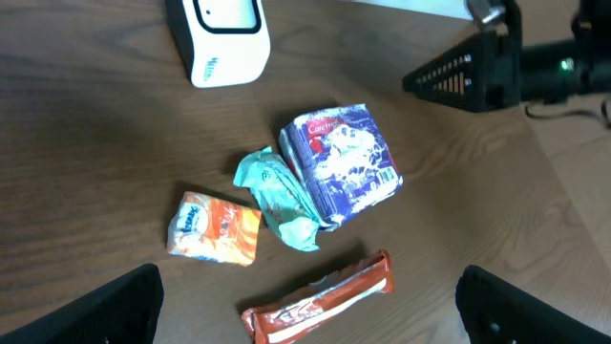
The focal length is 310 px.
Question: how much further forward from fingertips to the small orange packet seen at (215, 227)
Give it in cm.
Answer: 15.0 cm

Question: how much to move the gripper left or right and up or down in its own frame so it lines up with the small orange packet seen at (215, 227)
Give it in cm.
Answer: left: 8.0 cm; down: 9.0 cm

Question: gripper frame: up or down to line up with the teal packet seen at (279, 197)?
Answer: down

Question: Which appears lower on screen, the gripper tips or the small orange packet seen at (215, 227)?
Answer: the gripper tips

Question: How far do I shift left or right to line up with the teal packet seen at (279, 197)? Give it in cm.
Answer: left: 2.9 cm

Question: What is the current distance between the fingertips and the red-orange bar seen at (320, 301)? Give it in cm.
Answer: 21.6 cm

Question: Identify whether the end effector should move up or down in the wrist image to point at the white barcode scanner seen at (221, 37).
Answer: up

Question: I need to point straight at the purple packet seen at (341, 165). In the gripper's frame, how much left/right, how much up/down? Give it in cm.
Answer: right: 3.5 cm; down: 6.6 cm

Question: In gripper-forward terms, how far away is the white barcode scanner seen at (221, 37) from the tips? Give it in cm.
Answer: 26.4 cm

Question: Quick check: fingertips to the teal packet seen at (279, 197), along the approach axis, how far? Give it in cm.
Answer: 20.0 cm

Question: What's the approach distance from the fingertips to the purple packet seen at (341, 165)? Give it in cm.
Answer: 22.8 cm

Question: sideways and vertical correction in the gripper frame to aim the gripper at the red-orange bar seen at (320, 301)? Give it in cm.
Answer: right: 1.2 cm; down: 16.6 cm

